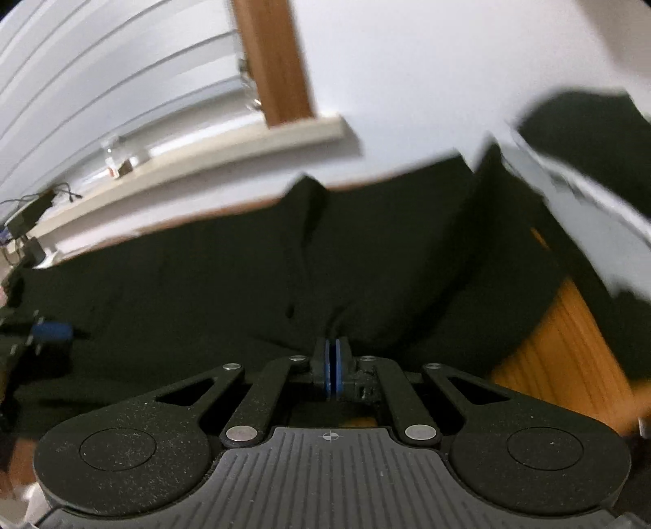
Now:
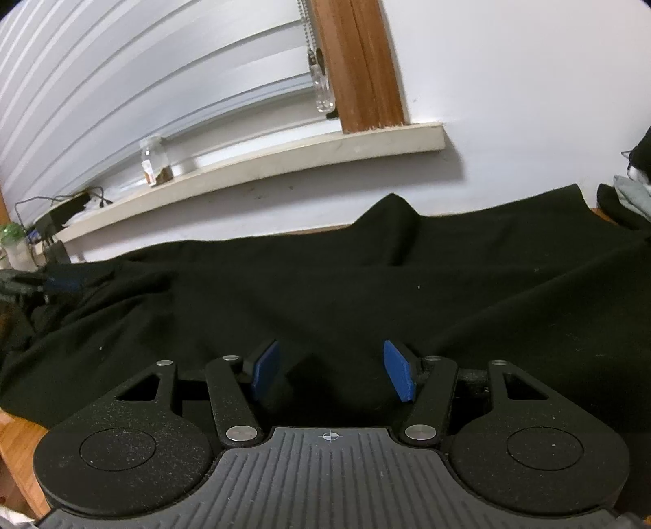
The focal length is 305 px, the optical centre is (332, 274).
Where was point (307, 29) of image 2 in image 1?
[235, 40]
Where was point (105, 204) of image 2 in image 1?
[74, 199]
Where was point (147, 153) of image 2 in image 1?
[109, 151]
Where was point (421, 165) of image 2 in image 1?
[327, 147]
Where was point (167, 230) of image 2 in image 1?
[130, 214]
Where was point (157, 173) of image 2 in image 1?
[118, 166]
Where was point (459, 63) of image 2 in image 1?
[357, 64]
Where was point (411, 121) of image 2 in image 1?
[318, 114]
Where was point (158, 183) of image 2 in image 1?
[120, 176]
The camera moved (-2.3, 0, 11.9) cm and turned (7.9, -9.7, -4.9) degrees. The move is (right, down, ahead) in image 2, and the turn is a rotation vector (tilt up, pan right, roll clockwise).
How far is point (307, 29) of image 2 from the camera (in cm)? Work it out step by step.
Match in image 1: (235, 40)
Lens distortion: too large to triangulate
Depth by eye ≈ 29.4 cm
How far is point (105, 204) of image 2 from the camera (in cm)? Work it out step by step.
Match in image 1: (74, 199)
Lens distortion: too large to triangulate
Depth by eye ≈ 45.9 cm
